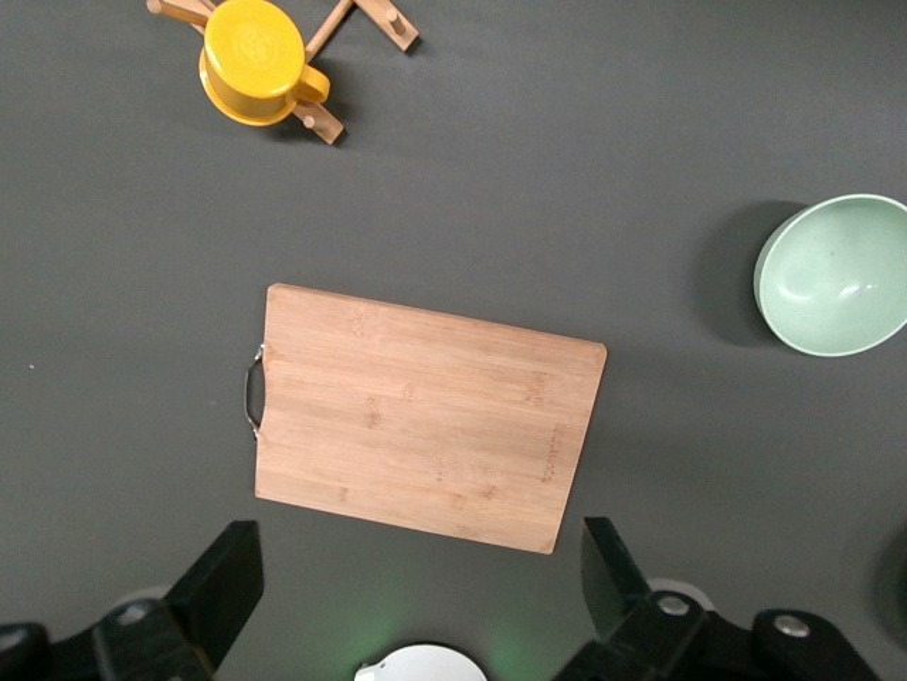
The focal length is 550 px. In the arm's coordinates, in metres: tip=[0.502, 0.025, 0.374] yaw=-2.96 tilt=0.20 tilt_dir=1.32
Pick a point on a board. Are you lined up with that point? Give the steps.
Board: at (423, 417)
Spot straight below the gripper: (480, 305)
Error right in the picture ≈ -0.057 m
Error up in the picture ≈ -0.113 m
Picture right, in the arm's axes = (cos(yaw), sin(yaw)) = (cos(-2.96), sin(-2.96)) = (-0.984, -0.181)
Picture up, in the arm's axes = (-sin(yaw), cos(yaw)) = (0.181, -0.984)
Move = error right × picture right + error up × picture up = -0.057 × (-0.984, -0.181) + (-0.113) × (0.181, -0.984) = (0.036, 0.122) m
Goal = tip + move = (0.502, 0.025) + (0.036, 0.122) = (0.538, 0.147) m
Distance to move = √(0.036² + 0.122²) = 0.127 m
Lined up (within 0.02 m)? 0.127 ≥ 0.02, so no
